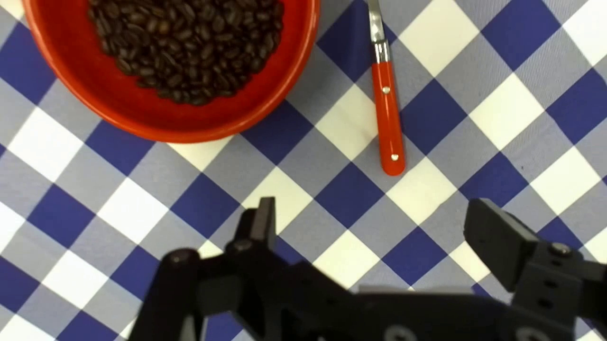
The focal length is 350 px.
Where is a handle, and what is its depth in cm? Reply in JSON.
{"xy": [386, 104], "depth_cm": 25.5}
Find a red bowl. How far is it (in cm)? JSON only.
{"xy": [159, 120], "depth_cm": 22.4}
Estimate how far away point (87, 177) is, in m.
0.275
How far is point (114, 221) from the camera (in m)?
0.287
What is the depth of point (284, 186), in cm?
28.1
